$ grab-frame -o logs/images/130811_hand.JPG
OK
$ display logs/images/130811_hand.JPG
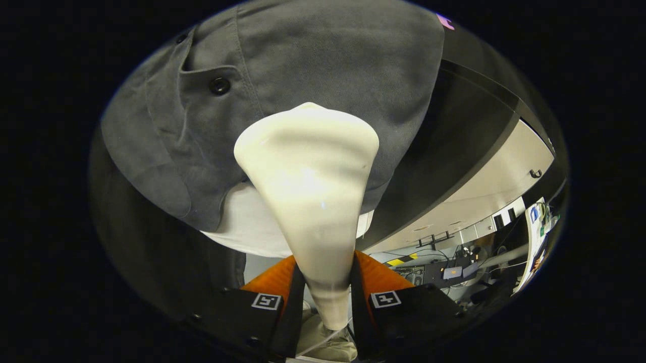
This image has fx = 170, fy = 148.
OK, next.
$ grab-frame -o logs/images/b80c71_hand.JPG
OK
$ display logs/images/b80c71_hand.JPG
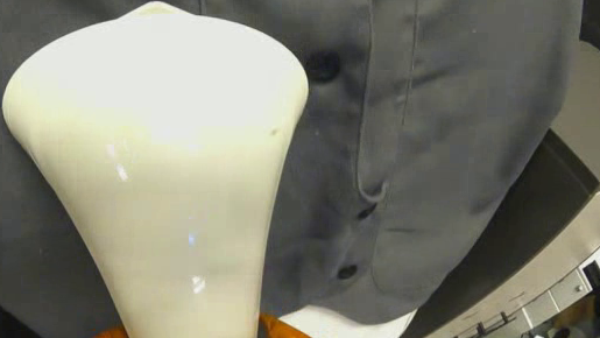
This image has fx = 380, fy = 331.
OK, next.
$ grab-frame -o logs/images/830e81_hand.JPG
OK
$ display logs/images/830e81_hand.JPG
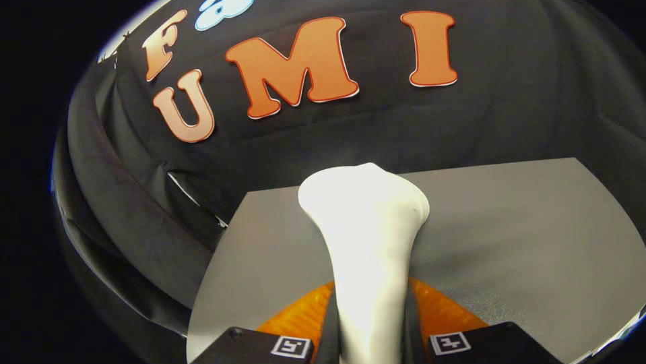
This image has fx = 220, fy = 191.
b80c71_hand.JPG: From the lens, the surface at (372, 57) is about 17.2 cm away.
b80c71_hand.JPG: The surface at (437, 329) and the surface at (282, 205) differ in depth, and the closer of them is the surface at (282, 205).
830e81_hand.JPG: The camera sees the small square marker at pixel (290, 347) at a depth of 6.0 cm.
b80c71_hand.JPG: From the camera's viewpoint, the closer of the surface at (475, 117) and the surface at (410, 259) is the surface at (475, 117).
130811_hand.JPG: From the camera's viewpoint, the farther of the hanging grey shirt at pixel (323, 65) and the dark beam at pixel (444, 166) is the dark beam.
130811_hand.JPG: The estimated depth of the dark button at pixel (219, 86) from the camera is 7.9 cm.
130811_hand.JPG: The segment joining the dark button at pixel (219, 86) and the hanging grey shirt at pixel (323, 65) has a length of 7.8 cm.
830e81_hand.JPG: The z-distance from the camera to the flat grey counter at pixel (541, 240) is 11.6 cm.
